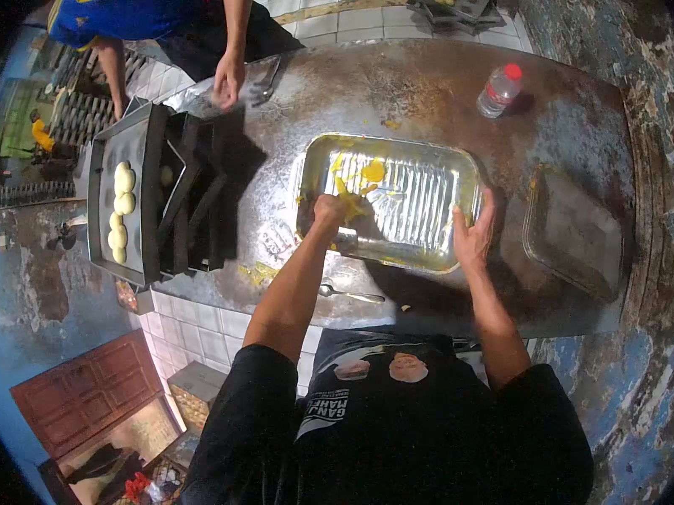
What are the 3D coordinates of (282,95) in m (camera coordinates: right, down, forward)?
(-0.157, -0.436, 0.615)

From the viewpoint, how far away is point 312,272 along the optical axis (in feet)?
1.37

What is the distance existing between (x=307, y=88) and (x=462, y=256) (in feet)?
1.88

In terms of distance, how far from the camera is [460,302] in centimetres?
59.4

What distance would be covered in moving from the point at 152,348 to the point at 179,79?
9.055 feet

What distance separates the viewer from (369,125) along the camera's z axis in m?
0.58

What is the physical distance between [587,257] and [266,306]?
759mm

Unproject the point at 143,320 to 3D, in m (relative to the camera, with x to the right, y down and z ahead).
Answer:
(-2.064, 0.726, 2.110)

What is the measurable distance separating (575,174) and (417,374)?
64.1 cm

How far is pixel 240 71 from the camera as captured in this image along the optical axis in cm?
49.8

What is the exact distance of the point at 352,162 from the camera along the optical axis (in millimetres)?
603

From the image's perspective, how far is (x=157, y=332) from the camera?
2.07 meters

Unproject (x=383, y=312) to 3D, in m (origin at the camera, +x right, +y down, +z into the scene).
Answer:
(0.118, 0.154, 0.649)

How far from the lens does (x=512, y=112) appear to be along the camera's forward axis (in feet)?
1.56

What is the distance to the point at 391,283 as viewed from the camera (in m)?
0.63

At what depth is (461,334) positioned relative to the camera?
598 millimetres

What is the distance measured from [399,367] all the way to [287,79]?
74.4cm

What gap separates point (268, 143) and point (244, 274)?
15.10 inches
